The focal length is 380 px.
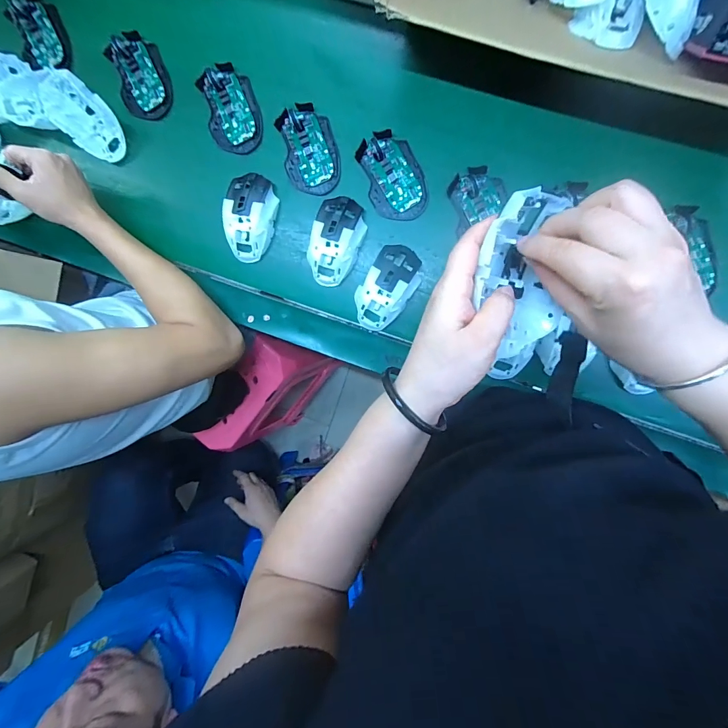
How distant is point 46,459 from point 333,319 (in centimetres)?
36.5

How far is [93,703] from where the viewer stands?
0.504 meters

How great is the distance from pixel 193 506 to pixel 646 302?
3.973ft

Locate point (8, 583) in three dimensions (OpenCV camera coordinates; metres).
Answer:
(-0.923, 0.564, 1.007)

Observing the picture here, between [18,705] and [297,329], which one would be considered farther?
[18,705]

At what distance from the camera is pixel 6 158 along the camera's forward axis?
430 mm

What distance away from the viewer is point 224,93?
0.489 metres

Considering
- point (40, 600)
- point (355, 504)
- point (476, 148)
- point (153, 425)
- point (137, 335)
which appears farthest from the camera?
point (40, 600)

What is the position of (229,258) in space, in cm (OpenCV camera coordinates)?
(-19.4, -15.4, 53.1)

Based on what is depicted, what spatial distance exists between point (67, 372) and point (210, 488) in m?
0.843

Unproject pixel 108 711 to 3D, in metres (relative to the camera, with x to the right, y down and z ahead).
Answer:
(-0.316, 0.427, 0.489)

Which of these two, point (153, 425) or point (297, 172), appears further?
point (153, 425)

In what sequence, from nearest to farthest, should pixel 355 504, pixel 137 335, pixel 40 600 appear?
pixel 355 504 → pixel 137 335 → pixel 40 600

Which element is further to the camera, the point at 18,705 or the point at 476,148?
the point at 18,705

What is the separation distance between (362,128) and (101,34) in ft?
1.329

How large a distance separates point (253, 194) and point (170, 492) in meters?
0.912

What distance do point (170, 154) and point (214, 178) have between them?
0.240ft

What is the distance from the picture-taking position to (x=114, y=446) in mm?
539

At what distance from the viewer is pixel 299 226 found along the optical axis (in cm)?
51.4

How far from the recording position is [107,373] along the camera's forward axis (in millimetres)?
400

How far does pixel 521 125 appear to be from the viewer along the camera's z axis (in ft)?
1.497

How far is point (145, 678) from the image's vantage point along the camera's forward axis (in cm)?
54.8

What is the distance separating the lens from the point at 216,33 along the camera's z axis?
0.488 meters
